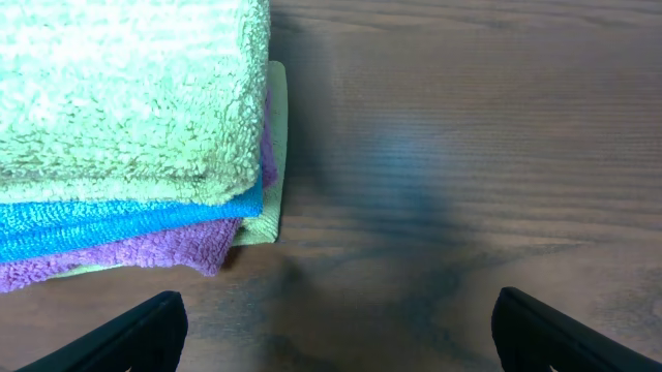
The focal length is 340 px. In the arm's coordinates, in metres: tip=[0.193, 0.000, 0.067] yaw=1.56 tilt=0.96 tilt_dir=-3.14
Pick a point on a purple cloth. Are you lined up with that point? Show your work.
Purple cloth: pixel (191, 246)
Going straight down, the gripper lands at: (332, 333)
Gap right in the image ≈ -0.065 m
Gap up in the image ≈ 0.033 m
Image right, in the arm's axes = (cos(yaw), sin(yaw)) = (cos(1.56), sin(1.56)) = (0.011, 1.000)
Image up, in the arm's axes = (-sin(yaw), cos(yaw)) = (-1.000, 0.011)
Move = gap right · image right + gap up · image up = -0.065 · (0.011, 1.000) + 0.033 · (-1.000, 0.011) = (-0.034, -0.065) m
Target = tip + move = (0.193, 0.000) + (-0.034, -0.065) = (0.159, -0.065) m
Length of the move = √((-0.034)² + (-0.065)²) = 0.073 m
Lined up (within 0.02 m)? 0.073 ≥ 0.02, so no
